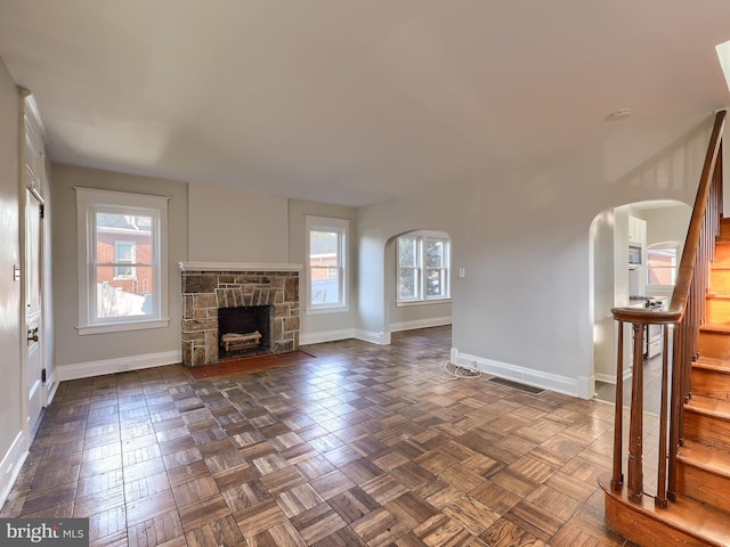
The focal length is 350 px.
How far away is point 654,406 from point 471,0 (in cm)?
378

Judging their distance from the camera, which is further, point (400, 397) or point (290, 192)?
point (290, 192)

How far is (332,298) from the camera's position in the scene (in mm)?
6441

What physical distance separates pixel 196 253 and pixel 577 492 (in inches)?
193

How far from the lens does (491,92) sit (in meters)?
2.37

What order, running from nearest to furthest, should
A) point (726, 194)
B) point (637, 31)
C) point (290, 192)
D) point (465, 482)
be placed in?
point (637, 31), point (465, 482), point (726, 194), point (290, 192)

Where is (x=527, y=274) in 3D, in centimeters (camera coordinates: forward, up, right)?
(393, -1, 182)

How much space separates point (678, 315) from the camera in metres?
1.55

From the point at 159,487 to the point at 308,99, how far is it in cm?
269

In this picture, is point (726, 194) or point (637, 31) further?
point (726, 194)

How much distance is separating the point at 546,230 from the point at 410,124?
1954 mm

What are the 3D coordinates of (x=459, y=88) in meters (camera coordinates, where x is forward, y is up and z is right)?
(2.31, 1.22, 0.62)

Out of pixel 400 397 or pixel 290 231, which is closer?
pixel 400 397

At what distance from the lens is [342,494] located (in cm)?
205

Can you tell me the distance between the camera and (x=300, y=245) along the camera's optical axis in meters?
5.95

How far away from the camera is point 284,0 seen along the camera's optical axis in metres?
1.57

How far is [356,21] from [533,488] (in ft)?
9.02

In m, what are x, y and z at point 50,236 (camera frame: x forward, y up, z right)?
(3.88, 0.41, -3.48)

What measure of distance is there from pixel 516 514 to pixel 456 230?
3.36 m

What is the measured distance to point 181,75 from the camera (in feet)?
7.12

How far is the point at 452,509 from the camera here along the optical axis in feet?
6.26

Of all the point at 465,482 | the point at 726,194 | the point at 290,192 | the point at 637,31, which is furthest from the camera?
the point at 290,192

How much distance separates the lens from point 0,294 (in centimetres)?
204
